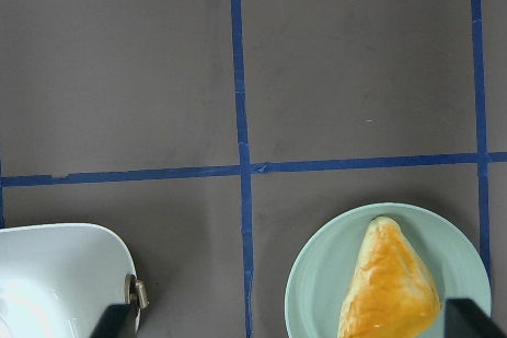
I want to know the distance between the gripper fingertips and the toaster at <16, 269>. -> approx. 26.8 centimeters
